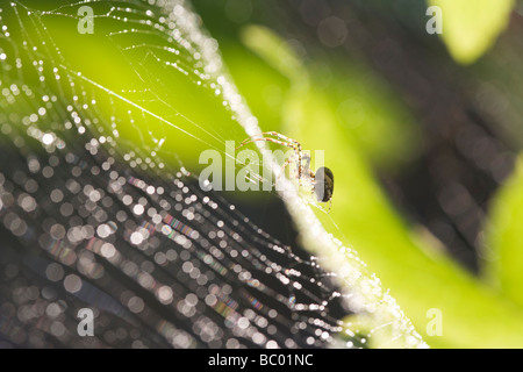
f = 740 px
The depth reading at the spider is eleven centimetres.
